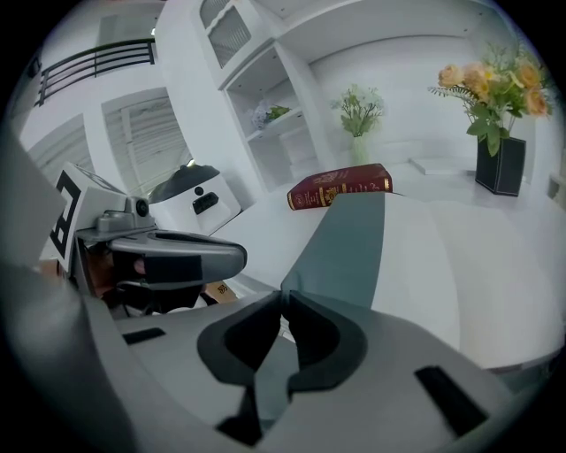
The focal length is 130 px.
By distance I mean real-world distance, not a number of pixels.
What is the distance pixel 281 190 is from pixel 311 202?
28.9 cm

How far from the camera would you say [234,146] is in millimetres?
836

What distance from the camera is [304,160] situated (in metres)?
0.638

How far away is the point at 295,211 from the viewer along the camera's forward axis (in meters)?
0.320

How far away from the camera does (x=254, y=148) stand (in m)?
0.498

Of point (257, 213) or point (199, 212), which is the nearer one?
point (257, 213)

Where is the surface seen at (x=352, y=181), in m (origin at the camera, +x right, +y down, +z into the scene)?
(0.129, -0.086, 0.235)

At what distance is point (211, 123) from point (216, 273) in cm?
121.8

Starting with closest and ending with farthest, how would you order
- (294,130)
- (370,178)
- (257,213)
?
(370,178) → (257,213) → (294,130)

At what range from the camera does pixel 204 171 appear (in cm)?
72.4

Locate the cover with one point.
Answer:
[346, 238]

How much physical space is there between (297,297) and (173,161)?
19.215 feet

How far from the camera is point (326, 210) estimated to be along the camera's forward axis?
10.68 inches

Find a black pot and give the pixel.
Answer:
(499, 163)

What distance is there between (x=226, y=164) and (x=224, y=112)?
39.5 centimetres

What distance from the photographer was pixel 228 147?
869mm

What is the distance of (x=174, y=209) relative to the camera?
0.588 m

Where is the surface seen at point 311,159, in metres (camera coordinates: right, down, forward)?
(0.130, -0.331, 0.617)

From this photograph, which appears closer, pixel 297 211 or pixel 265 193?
pixel 297 211
